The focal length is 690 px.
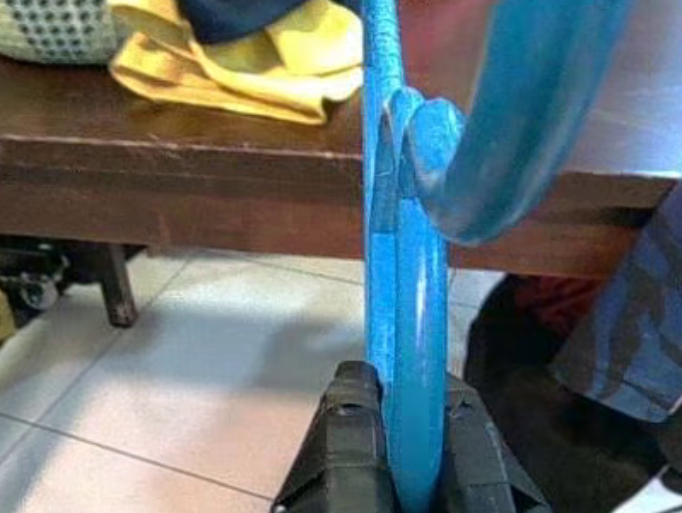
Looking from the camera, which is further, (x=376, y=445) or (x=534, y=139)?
(x=376, y=445)

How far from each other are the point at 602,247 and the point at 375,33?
0.721ft

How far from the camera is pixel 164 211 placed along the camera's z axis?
14.81 inches

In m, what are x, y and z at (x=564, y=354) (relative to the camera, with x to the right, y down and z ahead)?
(0.116, 0.051, 0.361)

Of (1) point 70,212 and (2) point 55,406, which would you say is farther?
(2) point 55,406

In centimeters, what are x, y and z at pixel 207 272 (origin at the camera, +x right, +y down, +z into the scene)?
(-24.9, 3.1, 128.7)

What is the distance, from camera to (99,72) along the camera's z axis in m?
0.43

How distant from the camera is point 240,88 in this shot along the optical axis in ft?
1.22

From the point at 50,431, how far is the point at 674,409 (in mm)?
908

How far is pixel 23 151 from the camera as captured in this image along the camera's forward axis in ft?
1.18

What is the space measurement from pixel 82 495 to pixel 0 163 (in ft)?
2.25

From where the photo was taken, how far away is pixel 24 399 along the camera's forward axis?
1.06 meters

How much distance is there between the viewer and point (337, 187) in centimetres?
34.8

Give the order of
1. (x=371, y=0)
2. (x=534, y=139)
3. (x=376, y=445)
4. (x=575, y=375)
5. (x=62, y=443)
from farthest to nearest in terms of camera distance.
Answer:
(x=62, y=443) → (x=575, y=375) → (x=371, y=0) → (x=376, y=445) → (x=534, y=139)

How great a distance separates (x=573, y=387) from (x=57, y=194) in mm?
295

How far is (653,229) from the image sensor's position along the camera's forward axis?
0.31m

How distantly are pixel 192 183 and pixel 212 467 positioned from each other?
0.68 meters

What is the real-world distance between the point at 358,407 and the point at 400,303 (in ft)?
0.05

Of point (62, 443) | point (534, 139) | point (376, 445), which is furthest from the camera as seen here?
point (62, 443)

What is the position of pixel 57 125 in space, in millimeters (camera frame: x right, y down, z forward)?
(-149, -69, 364)

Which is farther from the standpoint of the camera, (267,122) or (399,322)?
(267,122)

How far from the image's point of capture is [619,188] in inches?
12.66

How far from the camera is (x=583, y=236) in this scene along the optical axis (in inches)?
13.40
